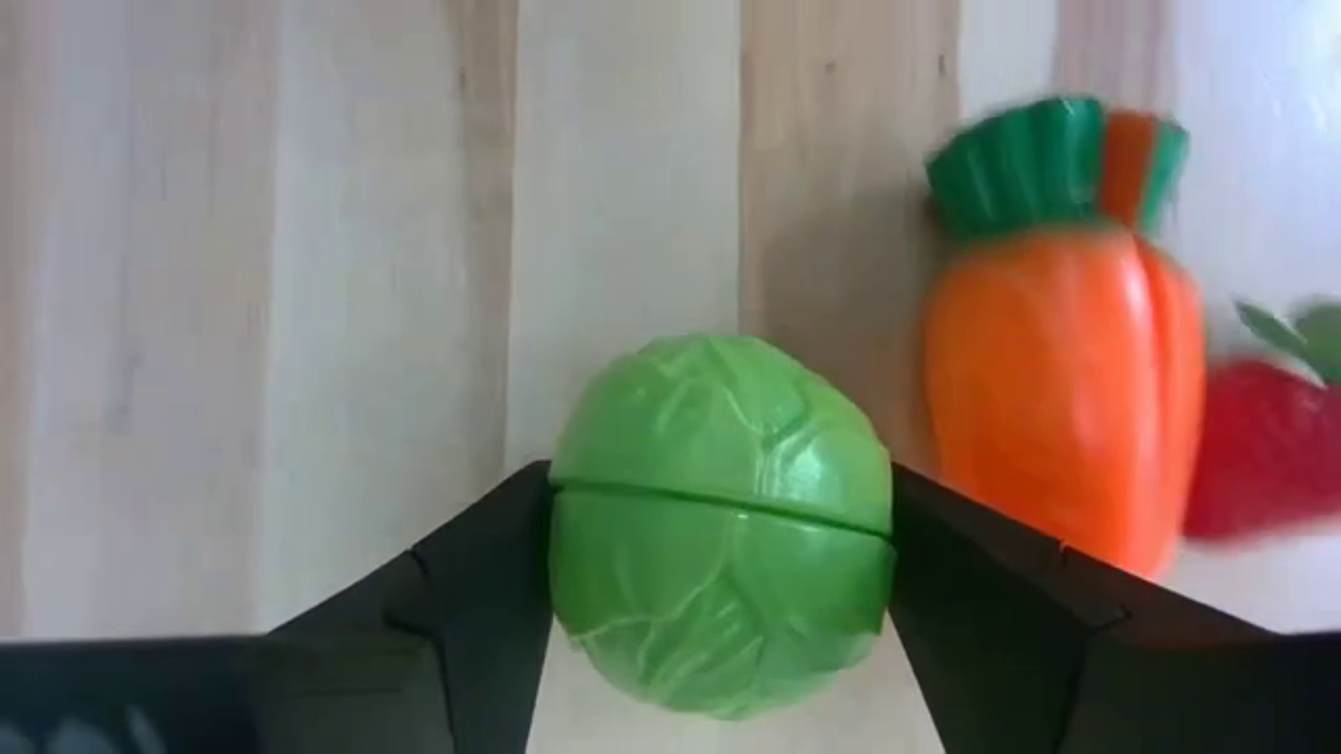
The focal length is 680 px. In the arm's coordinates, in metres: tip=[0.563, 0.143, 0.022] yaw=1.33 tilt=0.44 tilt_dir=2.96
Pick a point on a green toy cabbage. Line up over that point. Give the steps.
Green toy cabbage: pixel (719, 522)
Where the gripper would land: (735, 495)
Offset right in the picture ≈ -0.004 m
Offset up in the picture ≈ -0.001 m
Picture right, in the arm's axes = (cos(yaw), sin(yaw)) = (cos(1.33), sin(1.33)) = (0.238, 0.971)
Picture up, in the arm's axes = (-sin(yaw), cos(yaw)) = (-0.971, 0.238)
Move = offset right × picture right + offset up × picture up = -0.004 × (0.238, 0.971) + (-0.001) × (-0.971, 0.238) = (0.000, -0.004) m
Goal = tip + move = (0.563, 0.143) + (0.000, -0.004) = (0.563, 0.139) m
Length of the move = √(0.000² + (-0.004)²) = 0.004 m
Lined up before the move (within 0.02 m)? 0.004 < 0.02, so yes
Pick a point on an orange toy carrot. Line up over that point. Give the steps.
Orange toy carrot: pixel (1048, 359)
Where the gripper would land: (735, 495)
Offset right in the picture ≈ 0.045 m
Offset up in the picture ≈ 0.020 m
Picture right, in the arm's axes = (cos(yaw), sin(yaw)) = (cos(1.33), sin(1.33)) = (0.238, 0.971)
Picture up, in the arm's axes = (-sin(yaw), cos(yaw)) = (-0.971, 0.238)
Move = offset right × picture right + offset up × picture up = 0.045 × (0.238, 0.971) + 0.020 × (-0.971, 0.238) = (-0.009, 0.048) m
Goal = tip + move = (0.563, 0.143) + (-0.009, 0.048) = (0.554, 0.191) m
Length of the move = √((-0.009)² + 0.048²) = 0.049 m
Lined up before the move (within 0.02 m)? 0.049 ≥ 0.02, so no
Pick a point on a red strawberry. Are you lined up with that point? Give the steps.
Red strawberry: pixel (1268, 453)
Where the gripper would land: (735, 495)
Offset right in the picture ≈ 0.089 m
Offset up in the picture ≈ 0.006 m
Picture right, in the arm's axes = (cos(yaw), sin(yaw)) = (cos(1.33), sin(1.33)) = (0.238, 0.971)
Picture up, in the arm's axes = (-sin(yaw), cos(yaw)) = (-0.971, 0.238)
Move = offset right × picture right + offset up × picture up = 0.089 × (0.238, 0.971) + 0.006 × (-0.971, 0.238) = (0.015, 0.088) m
Goal = tip + move = (0.563, 0.143) + (0.015, 0.088) = (0.578, 0.231) m
Length of the move = √(0.015² + 0.088²) = 0.089 m
Lined up (within 0.02 m)? 0.089 ≥ 0.02, so no
